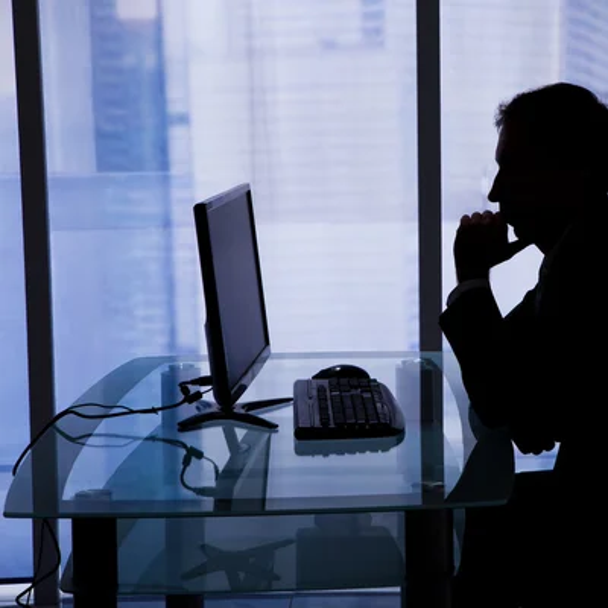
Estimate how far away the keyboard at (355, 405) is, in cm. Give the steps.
Edge pixels: (293, 411), (401, 411)
Actual size ~ 17.9 cm
Apparent size = 401 - 293 = 108 px
Focal length ~ 2300 px
Distance from the camera = focal length * actual size / apparent size = 2300 * 17.9 / 108 = 381.2 cm
